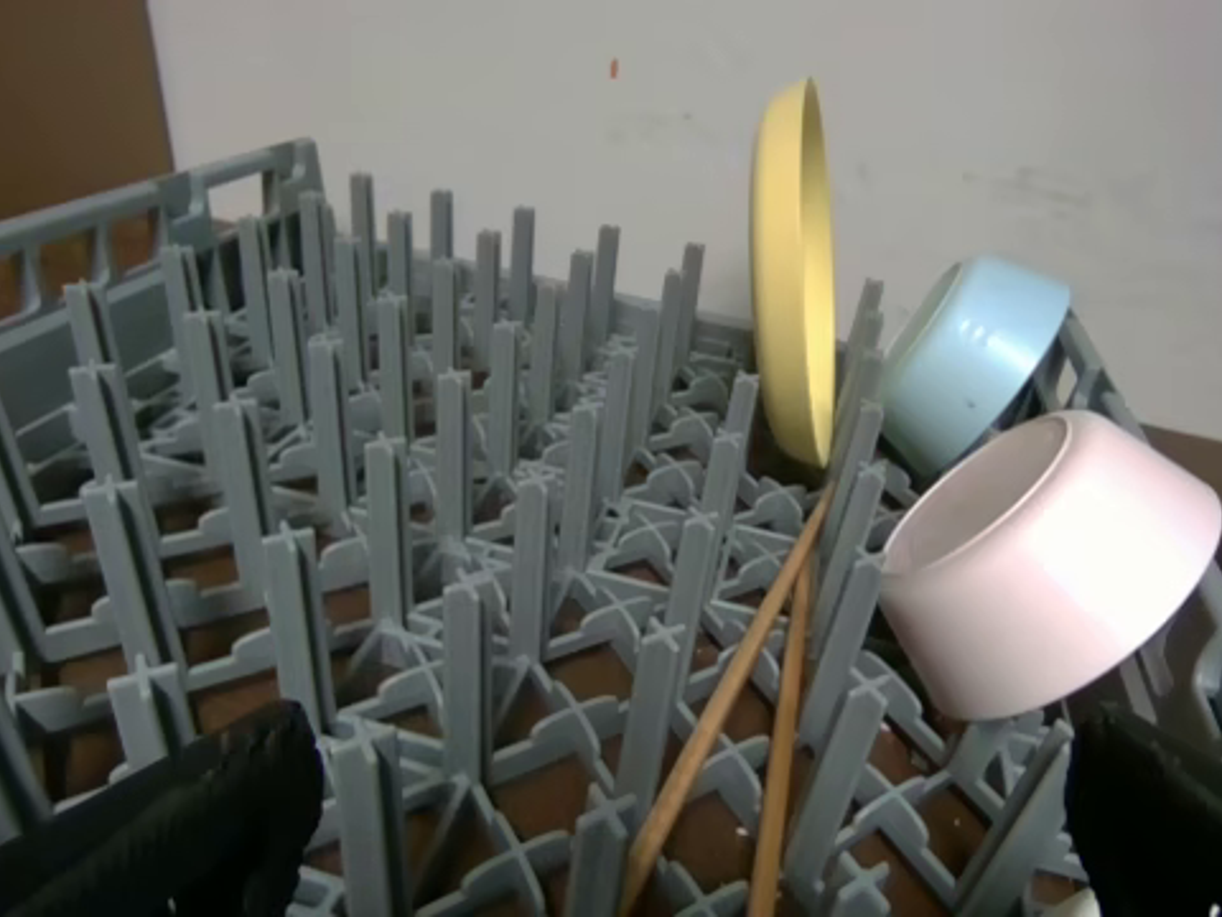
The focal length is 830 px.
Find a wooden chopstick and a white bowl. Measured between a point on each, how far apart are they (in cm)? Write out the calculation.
Wooden chopstick: pixel (696, 750), depth: about 25.6 cm
White bowl: pixel (1052, 546), depth: about 24.1 cm
Offset in the image plane: about 12.3 cm
Depth offset = 25.6 - 24.1 = 1.5 cm
Distance = sqrt(offset in the image plane^2 + depth offset^2) = sqrt(12.3^2 + 1.5^2) = 12.4 cm
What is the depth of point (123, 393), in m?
0.289
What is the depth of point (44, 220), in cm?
35.8
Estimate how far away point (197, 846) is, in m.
0.073
